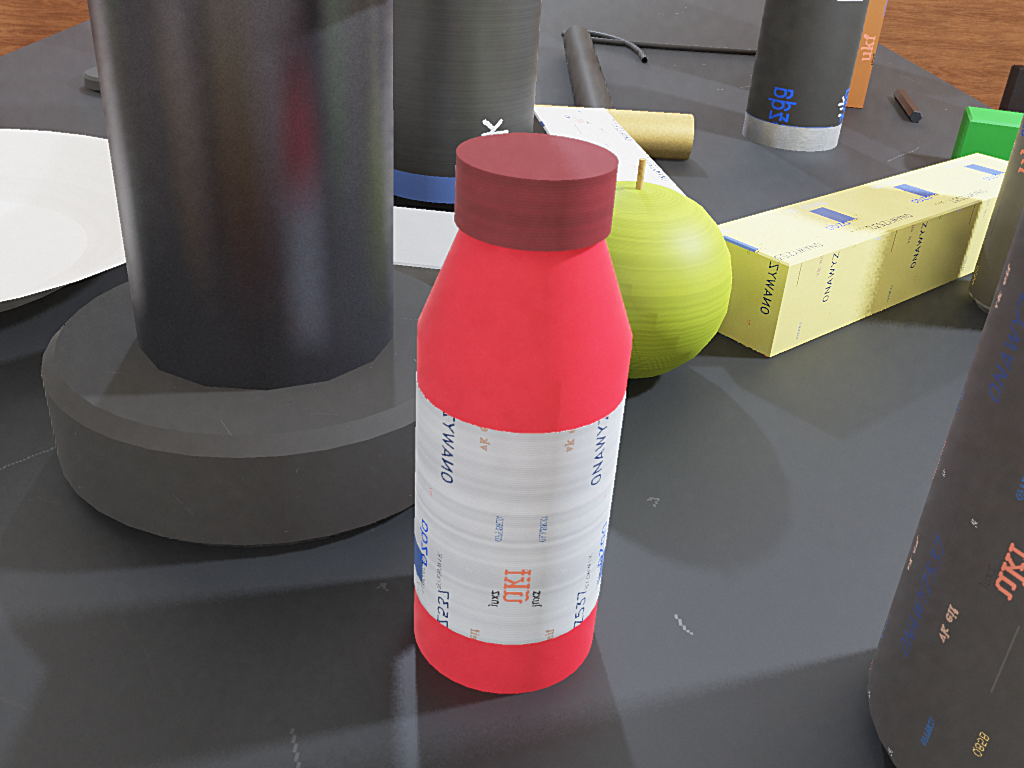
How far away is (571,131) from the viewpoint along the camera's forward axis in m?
0.50

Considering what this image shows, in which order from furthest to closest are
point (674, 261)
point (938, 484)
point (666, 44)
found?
point (666, 44)
point (674, 261)
point (938, 484)

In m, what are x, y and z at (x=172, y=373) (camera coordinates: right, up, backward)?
(-0.092, 0.003, -0.260)

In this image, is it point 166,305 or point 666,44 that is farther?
point 666,44

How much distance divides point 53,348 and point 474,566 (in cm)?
14.8

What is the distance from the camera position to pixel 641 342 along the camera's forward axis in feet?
1.03

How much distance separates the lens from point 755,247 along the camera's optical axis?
0.36m

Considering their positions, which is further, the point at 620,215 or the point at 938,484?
the point at 620,215

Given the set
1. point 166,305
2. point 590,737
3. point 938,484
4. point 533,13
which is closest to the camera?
point 938,484

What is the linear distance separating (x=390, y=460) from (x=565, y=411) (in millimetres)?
85

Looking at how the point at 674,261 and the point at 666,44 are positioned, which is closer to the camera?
the point at 674,261

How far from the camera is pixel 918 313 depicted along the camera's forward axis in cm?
41.2

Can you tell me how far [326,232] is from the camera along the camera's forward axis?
0.24 metres

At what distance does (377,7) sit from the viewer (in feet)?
0.76

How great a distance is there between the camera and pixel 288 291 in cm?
24.5

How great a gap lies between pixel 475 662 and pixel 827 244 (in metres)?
0.23

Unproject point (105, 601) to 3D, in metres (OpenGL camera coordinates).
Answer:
(-0.098, -0.053, -0.233)

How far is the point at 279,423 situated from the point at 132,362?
5.3cm

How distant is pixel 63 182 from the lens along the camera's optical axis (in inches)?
18.16

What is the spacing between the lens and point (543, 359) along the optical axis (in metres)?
0.17

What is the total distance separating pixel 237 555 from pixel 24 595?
5.0cm

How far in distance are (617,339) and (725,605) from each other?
0.10 metres

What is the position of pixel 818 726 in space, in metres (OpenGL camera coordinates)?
(0.068, -0.075, -0.212)
